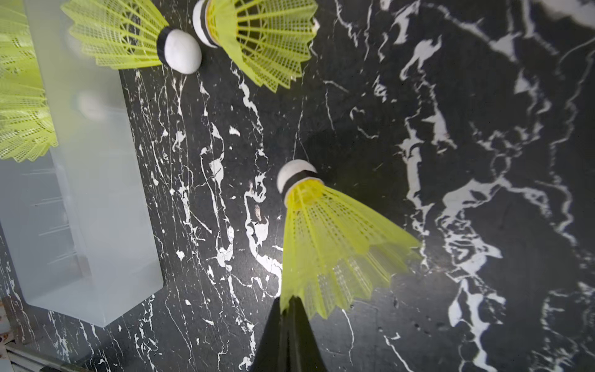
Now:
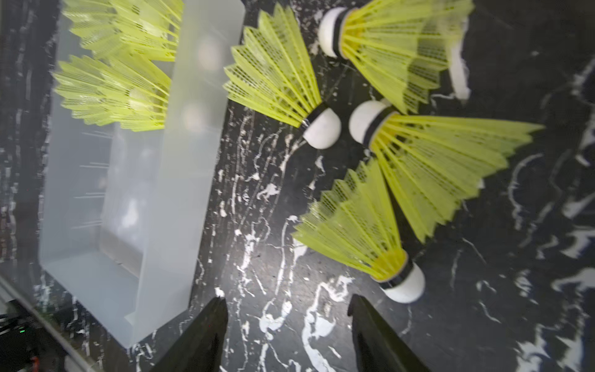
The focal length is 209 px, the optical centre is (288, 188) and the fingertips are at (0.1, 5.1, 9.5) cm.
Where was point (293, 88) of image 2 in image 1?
[132, 21]
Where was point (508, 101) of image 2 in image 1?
out of view
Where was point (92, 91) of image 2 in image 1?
[4, 130]
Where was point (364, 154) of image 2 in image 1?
[229, 59]
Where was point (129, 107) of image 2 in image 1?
[42, 128]
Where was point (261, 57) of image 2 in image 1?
[89, 5]
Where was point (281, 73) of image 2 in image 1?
[114, 12]
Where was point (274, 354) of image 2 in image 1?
[238, 281]
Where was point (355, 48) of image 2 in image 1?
out of view
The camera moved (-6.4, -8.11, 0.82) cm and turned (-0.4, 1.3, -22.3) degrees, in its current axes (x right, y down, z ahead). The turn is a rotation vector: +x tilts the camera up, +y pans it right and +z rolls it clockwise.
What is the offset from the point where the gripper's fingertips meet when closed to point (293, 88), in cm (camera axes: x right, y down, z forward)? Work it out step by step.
Same point in image 1: (132, 21)
Lens distortion: small
Without the rotation = (132, 21) rotated by (0.4, -1.3, 22.3) degrees = (201, -32)
Disparity in y = -32 - 88 = -120 px
Pixels from centre = -32 - 188 = -220 px
Depth = (focal length · move down - pixels from centre · move ahead) / disparity = (209 · (-8.11) - (-220) · 0.82) / (-120) = (-1694.99 - (-180.4)) / (-120) = -1514.59 / (-120) = 12.6 cm
Right of the camera ≈ 0.3 cm
Down from the camera ≈ -5.7 cm
From the fingertips = (right, down, depth) - fingertips = (0.3, -5.7, 12.6) - (0.1, 5.1, 9.5) = (0.2, -10.8, 3.1) cm
Between the fingers? no
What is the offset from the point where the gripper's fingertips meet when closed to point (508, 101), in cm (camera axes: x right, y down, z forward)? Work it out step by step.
Same point in image 1: out of view, so can't triangulate
Depth by eye ≈ 11.8 cm
Right of the camera ≈ 12.5 cm
Down from the camera ≈ -4.6 cm
From the fingertips = (right, down, depth) - fingertips = (12.5, -4.6, 11.8) - (0.1, 5.1, 9.5) = (12.4, -9.7, 2.3) cm
Between the fingers? no
